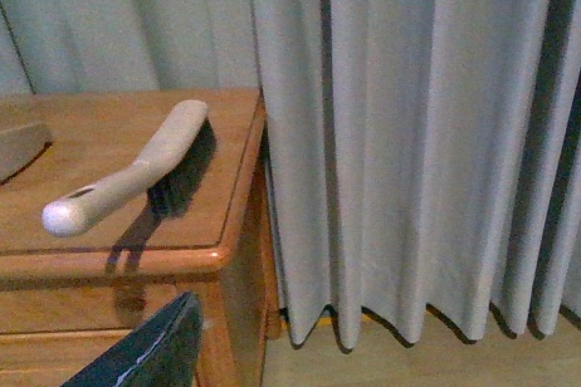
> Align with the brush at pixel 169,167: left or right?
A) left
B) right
A) left
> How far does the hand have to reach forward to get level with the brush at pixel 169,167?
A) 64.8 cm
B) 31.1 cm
B) 31.1 cm
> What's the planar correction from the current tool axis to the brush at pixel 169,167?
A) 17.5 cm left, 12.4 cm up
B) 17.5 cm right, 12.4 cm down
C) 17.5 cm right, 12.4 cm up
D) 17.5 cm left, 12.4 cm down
D) 17.5 cm left, 12.4 cm down
